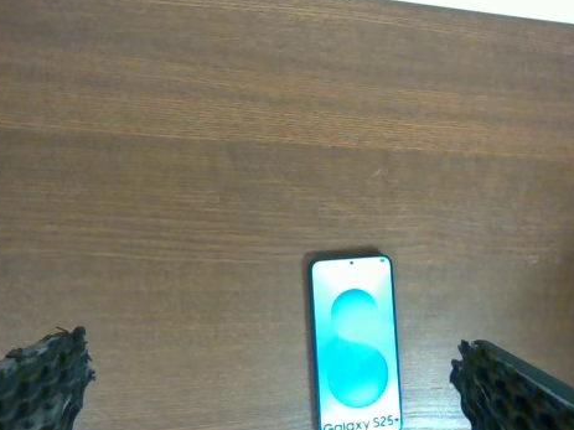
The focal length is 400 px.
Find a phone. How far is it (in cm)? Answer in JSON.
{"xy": [357, 366], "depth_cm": 34.8}
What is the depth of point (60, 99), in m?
0.328
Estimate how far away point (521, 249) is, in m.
0.397
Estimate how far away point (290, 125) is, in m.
0.362
